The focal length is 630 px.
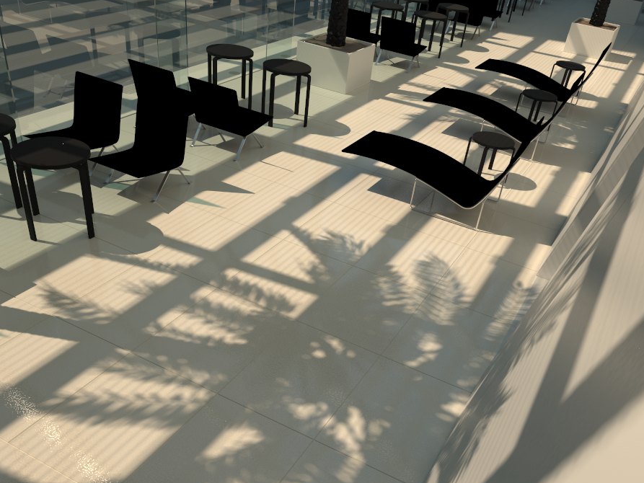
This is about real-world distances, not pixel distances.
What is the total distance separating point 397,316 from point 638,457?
4.80m

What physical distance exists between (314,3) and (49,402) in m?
10.3

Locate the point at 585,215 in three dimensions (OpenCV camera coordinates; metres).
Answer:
(2.52, -0.24, 6.06)

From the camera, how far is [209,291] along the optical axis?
5.67 metres

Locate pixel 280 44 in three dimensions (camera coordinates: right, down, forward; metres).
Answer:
(-0.71, -3.37, 11.66)

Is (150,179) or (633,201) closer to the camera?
(633,201)

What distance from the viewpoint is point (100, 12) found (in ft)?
27.3

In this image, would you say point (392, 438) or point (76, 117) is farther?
point (76, 117)

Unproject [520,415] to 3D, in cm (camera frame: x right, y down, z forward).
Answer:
(66, 57, 201)

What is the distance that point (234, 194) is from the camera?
7.43m

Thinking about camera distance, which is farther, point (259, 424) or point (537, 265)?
point (537, 265)

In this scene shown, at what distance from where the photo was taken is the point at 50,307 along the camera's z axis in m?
5.24

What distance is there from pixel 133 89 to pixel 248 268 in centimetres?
429

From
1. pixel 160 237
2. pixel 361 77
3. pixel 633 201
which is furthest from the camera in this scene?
pixel 361 77

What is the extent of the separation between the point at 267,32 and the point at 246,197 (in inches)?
208

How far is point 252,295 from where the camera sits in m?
5.69

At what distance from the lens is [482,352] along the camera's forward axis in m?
5.30

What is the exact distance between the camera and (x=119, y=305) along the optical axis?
17.6ft

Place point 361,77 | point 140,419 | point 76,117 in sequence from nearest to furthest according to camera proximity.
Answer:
point 140,419 < point 76,117 < point 361,77

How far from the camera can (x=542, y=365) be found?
2.23 metres

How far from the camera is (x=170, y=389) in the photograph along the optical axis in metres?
4.52

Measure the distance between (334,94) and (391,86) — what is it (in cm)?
131

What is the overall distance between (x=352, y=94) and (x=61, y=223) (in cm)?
616
